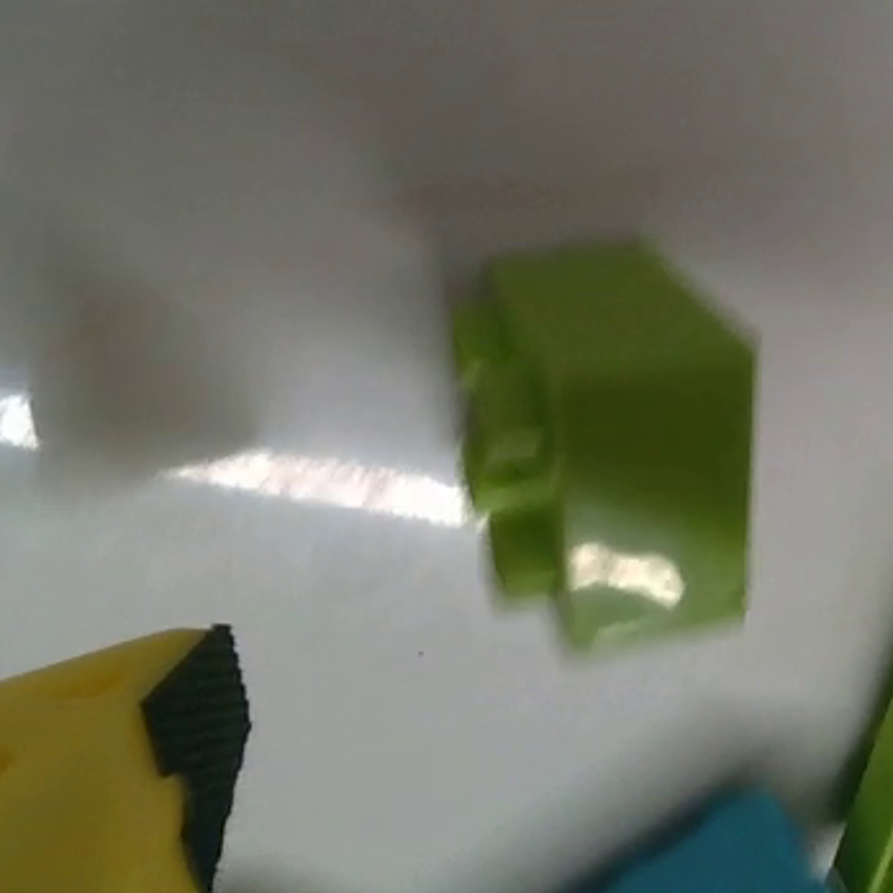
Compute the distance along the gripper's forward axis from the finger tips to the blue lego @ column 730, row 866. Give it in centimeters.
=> 2.5 cm in the pointing direction.
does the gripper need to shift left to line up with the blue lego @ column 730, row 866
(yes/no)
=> no
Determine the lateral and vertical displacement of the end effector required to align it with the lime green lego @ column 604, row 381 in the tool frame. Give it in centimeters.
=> It's 0.2 cm right and 2.7 cm up in the gripper's frame.
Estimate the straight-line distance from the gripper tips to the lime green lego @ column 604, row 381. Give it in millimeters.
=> 28 mm, roughly.
